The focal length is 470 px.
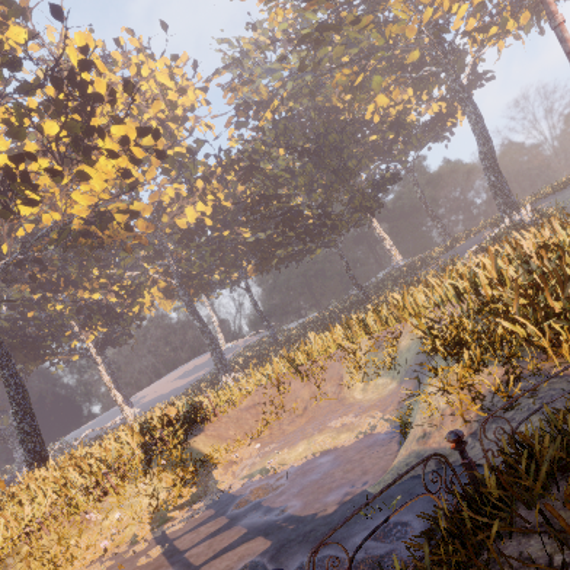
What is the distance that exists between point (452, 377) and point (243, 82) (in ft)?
205

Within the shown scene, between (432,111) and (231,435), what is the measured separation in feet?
148

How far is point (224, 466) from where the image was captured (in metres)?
13.5

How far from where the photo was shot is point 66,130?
23.0 m

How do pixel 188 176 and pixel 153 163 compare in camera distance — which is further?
pixel 188 176

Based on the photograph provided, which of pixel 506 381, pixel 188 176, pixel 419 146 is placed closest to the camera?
pixel 506 381

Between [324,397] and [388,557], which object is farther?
[324,397]

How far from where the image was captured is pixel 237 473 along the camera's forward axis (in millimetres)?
12720

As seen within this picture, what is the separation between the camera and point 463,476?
6277mm

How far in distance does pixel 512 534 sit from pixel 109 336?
58551 mm

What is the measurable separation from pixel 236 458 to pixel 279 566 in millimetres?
7955

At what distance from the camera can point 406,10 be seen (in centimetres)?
3426

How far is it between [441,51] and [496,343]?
38.4 m

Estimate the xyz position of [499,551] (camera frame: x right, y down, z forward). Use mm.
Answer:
(1332, 1663, 2676)

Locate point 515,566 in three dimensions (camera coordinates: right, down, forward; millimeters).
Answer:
(1372, 1681, 2553)

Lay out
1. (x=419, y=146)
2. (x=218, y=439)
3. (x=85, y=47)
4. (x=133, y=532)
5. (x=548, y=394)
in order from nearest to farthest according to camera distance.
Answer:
(x=548, y=394)
(x=133, y=532)
(x=218, y=439)
(x=85, y=47)
(x=419, y=146)

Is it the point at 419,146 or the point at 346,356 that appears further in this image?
the point at 419,146

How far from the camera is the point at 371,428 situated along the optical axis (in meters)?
11.0

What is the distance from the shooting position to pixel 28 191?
2345 centimetres

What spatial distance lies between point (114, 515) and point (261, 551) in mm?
7145

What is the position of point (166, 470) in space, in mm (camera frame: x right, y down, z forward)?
(-3409, 5393, 12768)

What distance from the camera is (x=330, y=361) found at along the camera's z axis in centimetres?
1648

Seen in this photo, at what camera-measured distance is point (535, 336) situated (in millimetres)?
7587
